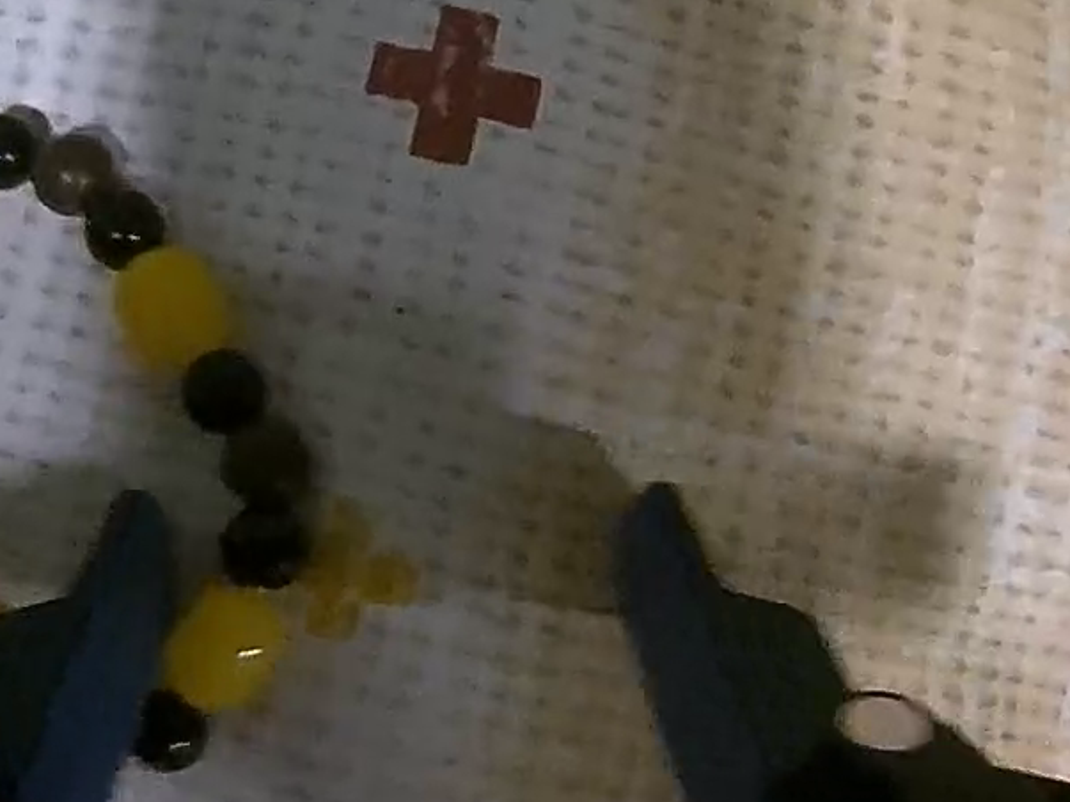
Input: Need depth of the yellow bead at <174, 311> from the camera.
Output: About 4.8 in from the camera.
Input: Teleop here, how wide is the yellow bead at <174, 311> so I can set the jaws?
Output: Something like 0.5 in.
